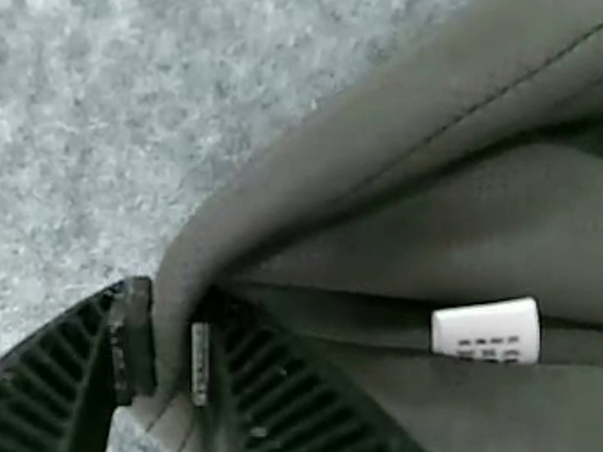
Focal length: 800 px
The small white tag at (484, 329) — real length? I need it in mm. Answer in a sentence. The longest side of the small white tag at (484, 329) is approximately 18 millimeters.
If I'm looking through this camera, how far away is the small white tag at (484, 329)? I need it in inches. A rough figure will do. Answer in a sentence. The estimated depth of the small white tag at (484, 329) from the camera is 5 inches.
